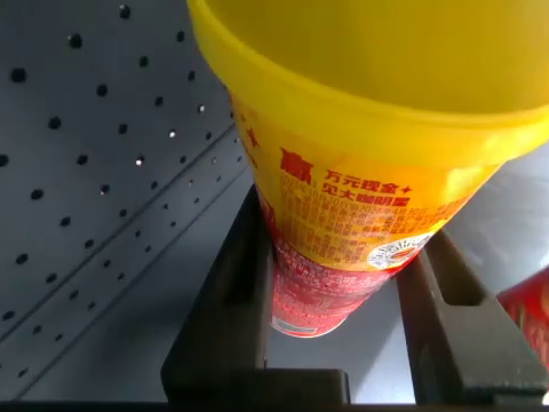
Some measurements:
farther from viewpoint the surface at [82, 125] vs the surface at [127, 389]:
the surface at [127, 389]
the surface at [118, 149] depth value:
0.19 m
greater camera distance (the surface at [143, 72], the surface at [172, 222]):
the surface at [172, 222]
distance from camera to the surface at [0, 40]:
0.13 m
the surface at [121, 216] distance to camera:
0.22 m
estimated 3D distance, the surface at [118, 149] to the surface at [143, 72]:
0.04 m
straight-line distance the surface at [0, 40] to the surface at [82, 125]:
0.05 m
